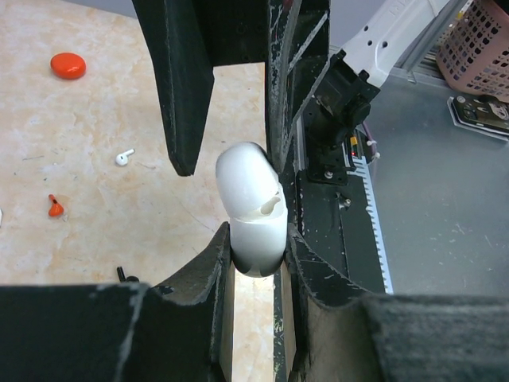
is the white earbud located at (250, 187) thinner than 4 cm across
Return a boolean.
True

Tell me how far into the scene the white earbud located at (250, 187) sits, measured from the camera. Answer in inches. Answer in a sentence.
Seen from the camera, the white earbud located at (250, 187) lies at a depth of 4.2 in.

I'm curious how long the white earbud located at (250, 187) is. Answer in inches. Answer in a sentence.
In the real world, the longest dimension of the white earbud located at (250, 187) is about 2.0 in.

